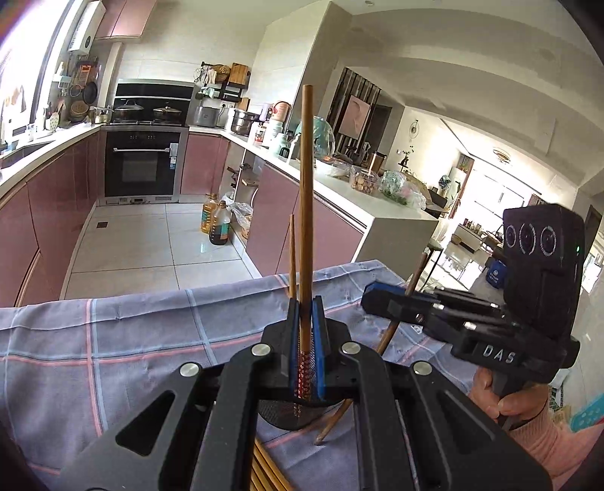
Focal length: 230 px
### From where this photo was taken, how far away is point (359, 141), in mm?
3646

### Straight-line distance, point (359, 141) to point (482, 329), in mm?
4084

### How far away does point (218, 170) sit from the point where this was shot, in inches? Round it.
84

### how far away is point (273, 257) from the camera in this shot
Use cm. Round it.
129

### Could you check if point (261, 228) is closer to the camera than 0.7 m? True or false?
False.

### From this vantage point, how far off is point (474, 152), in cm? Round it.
497

